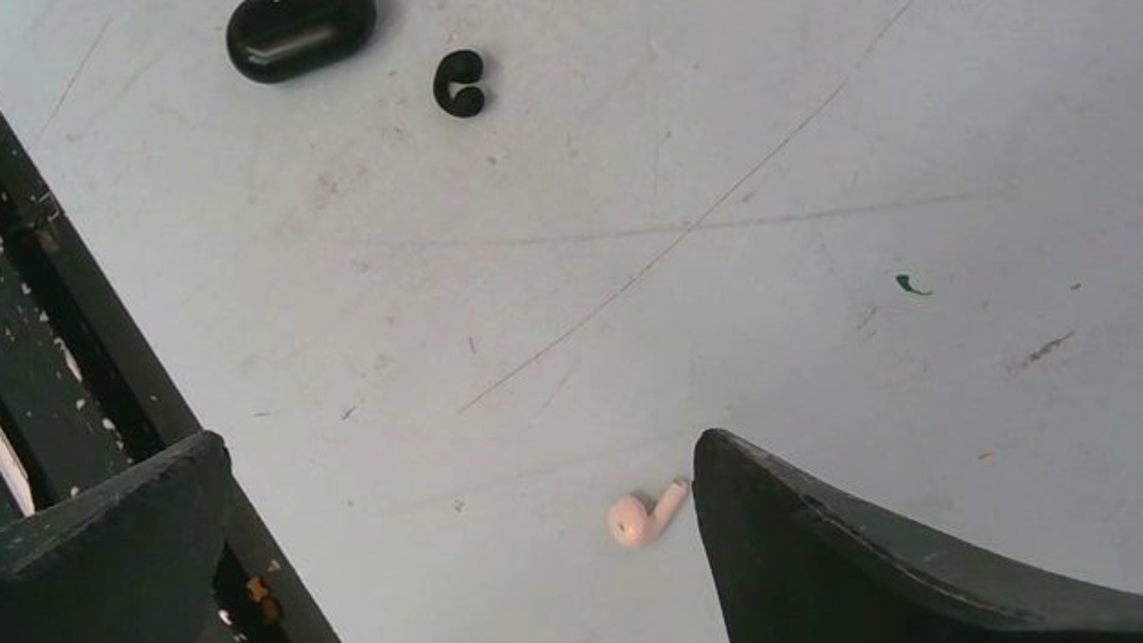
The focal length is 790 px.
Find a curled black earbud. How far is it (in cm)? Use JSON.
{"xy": [463, 104], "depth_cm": 31.8}
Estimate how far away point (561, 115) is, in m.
0.315
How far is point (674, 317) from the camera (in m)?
0.295
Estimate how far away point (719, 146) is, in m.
0.298
